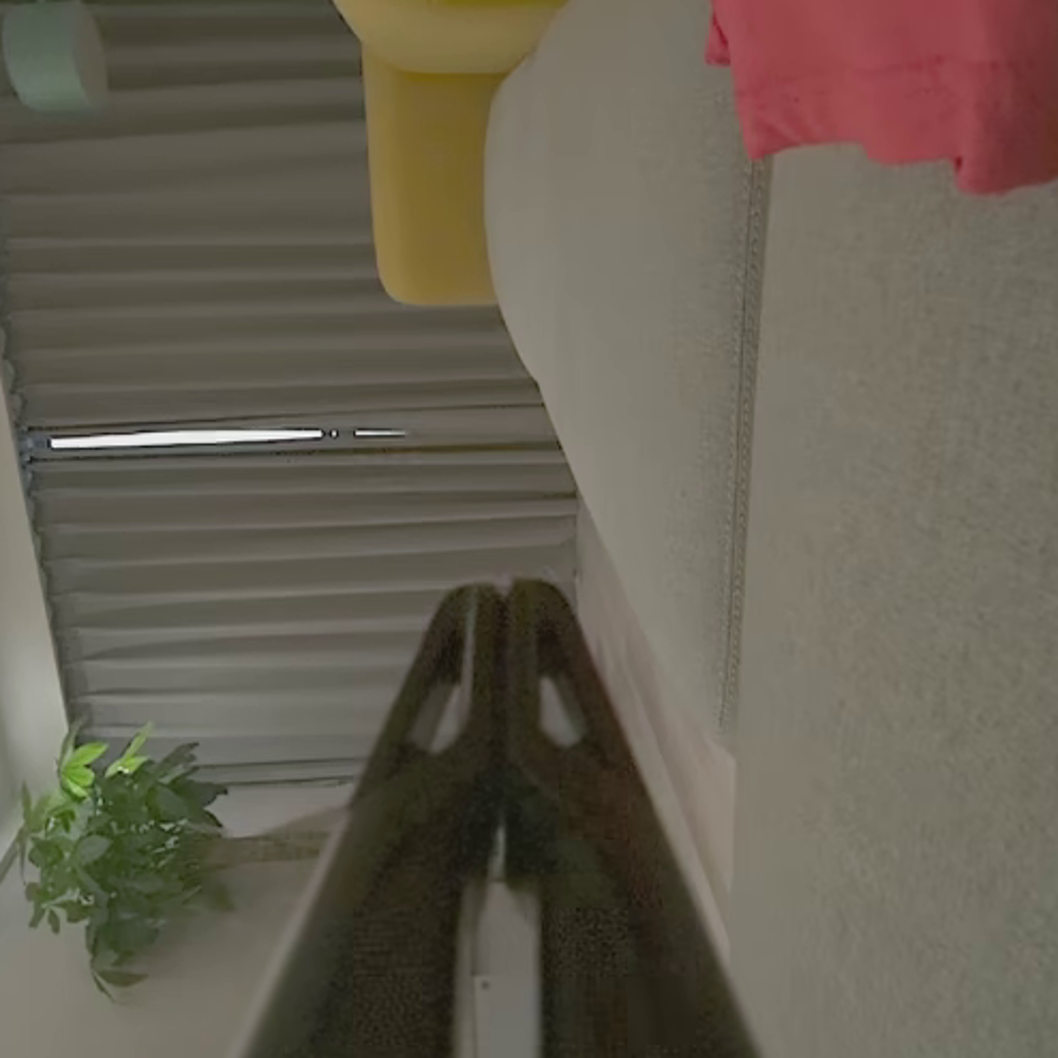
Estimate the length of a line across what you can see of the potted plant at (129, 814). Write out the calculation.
Actual size: about 69.0 cm
Endpoints: (75, 739), (194, 904)
Apparent size = sqrt((194 - 75)^2 + (904 - 739)^2) = 203 px
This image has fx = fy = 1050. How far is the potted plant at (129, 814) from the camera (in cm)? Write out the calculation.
Depth = focal length * actual size / apparent size = 1050 * 69.0 / 203 = 356.9 cm
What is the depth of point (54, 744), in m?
4.207
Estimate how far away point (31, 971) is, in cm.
342.0
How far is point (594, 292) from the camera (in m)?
0.817
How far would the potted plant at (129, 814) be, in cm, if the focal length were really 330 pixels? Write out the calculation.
Depth = focal length * actual size / apparent size = 330 * 69.0 / 203 = 112.2 cm
